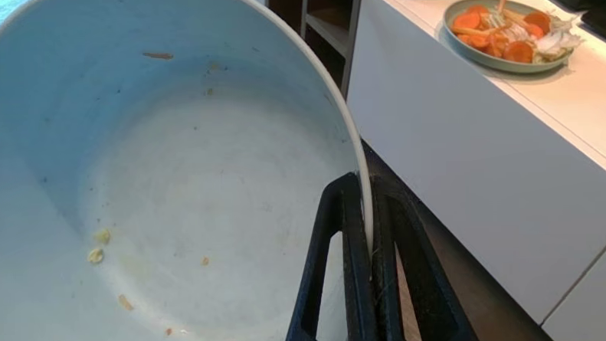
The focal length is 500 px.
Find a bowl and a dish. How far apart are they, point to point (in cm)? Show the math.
Bowl: at (133, 304), depth ≈ 18.2 cm
Dish: at (511, 36), depth ≈ 71.9 cm
Difference in the image plane ≈ 45.0 cm
Depth difference = 71.9 − 18.2 = 53.7 cm
Total distance = √(difference in the image plane² + depth difference²) = √(45.0² + 53.7²) = 70.1 cm
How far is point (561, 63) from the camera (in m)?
0.740
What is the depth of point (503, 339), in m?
0.890
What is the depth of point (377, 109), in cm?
97.2
